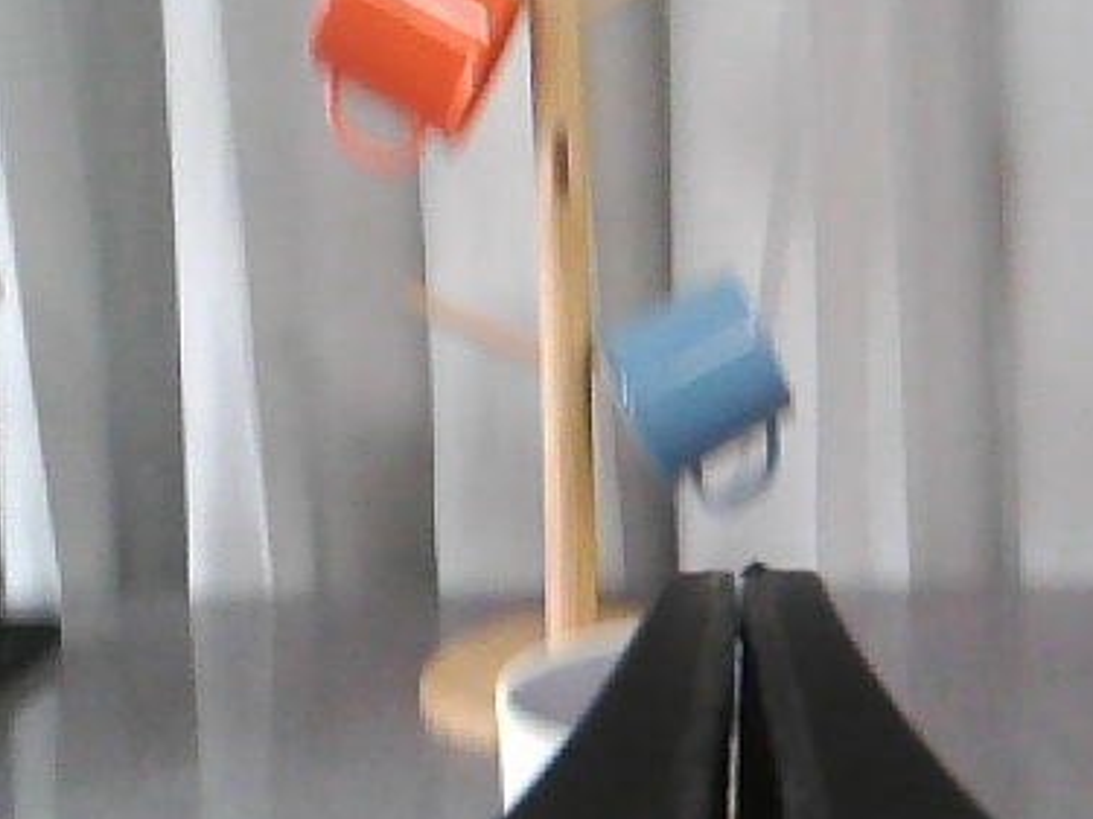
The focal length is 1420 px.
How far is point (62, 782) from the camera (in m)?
0.531
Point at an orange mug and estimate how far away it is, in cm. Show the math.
Pixel: (412, 27)
Opposite edges: (319, 11), (481, 92)
Size in the image = √((481 − 319)² + (92 − 11)²) = 181 px
True size ≈ 7.5 cm
Depth = focal length × true size / size in the image = 1420 × 7.5 / 181 = 58.8 cm
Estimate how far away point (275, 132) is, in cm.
76.9
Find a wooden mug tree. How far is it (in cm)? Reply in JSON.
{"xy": [566, 333], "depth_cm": 60.3}
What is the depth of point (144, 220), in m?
0.808
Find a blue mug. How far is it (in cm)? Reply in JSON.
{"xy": [700, 389], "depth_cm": 58.6}
